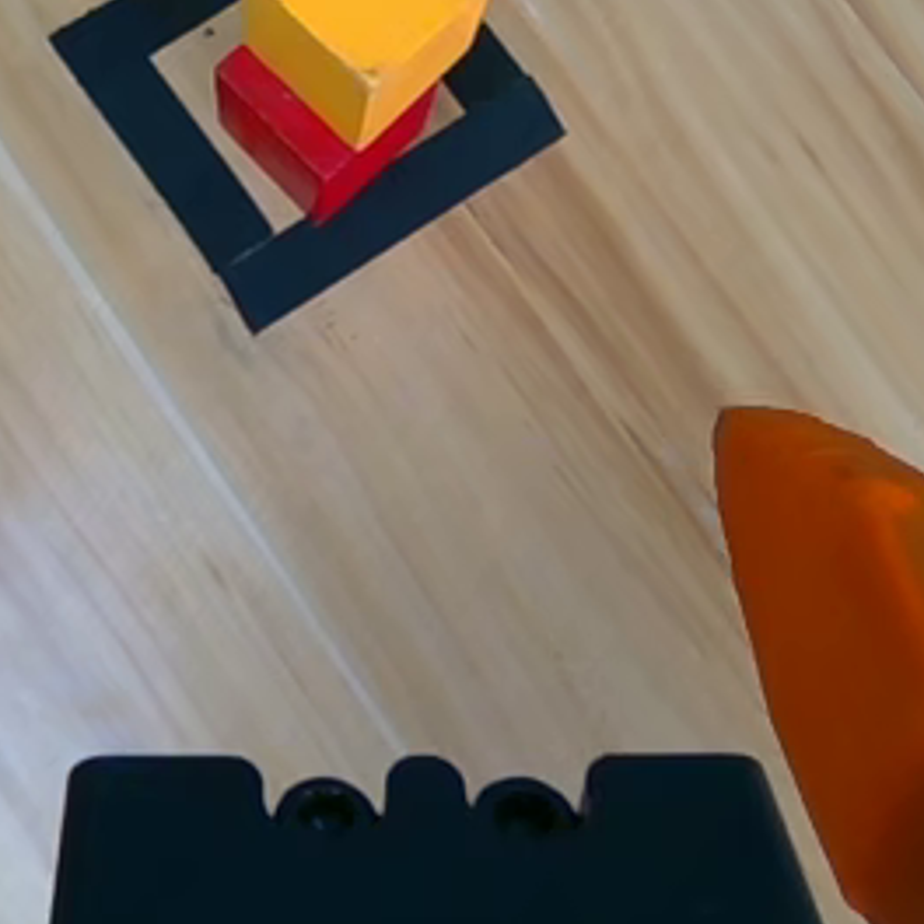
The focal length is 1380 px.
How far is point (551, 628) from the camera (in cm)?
35.3
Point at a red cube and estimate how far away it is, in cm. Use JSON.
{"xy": [320, 169], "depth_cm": 34.2}
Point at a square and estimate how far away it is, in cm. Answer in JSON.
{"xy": [274, 274], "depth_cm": 36.8}
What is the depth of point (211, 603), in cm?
35.5
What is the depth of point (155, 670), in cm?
35.2
